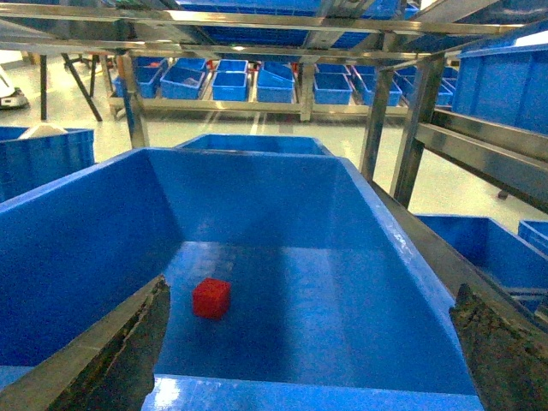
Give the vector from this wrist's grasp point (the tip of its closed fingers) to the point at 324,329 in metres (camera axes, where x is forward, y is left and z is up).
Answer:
(0.319, -0.043, -0.120)

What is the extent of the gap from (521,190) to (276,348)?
17.02 inches

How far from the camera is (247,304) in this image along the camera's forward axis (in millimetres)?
460

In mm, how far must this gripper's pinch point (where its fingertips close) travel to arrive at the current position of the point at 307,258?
487

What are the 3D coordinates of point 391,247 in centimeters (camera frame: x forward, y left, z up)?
(26.4, -8.4, -2.6)

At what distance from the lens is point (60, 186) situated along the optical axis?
1.174 ft

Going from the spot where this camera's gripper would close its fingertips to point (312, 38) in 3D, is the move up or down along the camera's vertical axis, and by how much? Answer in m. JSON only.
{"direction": "up", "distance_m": 0.303}

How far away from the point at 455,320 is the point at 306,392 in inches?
2.70

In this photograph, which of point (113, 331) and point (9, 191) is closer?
point (113, 331)

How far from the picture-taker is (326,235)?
23.62 inches

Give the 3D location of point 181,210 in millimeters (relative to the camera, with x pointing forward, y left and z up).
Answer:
(602, 178, 5)

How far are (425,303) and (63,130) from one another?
100.8 centimetres

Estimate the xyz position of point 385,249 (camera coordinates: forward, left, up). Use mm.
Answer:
(279, -84, -30)

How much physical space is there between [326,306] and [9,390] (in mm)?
428

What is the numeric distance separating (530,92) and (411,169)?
323 millimetres

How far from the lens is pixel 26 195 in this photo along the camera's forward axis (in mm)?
322

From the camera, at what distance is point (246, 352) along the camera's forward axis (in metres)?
0.382

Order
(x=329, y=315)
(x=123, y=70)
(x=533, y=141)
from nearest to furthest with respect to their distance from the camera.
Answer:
(x=329, y=315), (x=533, y=141), (x=123, y=70)

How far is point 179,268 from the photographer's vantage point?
0.534 metres

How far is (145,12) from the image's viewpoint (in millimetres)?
390

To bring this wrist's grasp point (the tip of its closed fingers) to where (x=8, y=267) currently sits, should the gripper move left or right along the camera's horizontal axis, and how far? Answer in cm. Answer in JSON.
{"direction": "left", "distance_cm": 24.5}

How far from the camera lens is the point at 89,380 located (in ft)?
0.207

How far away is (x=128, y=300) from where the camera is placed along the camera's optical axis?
0.084m

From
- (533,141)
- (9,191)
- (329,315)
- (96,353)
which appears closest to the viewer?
(96,353)

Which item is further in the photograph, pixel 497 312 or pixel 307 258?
pixel 307 258

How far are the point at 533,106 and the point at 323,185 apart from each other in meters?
0.467

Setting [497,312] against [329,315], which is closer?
[497,312]
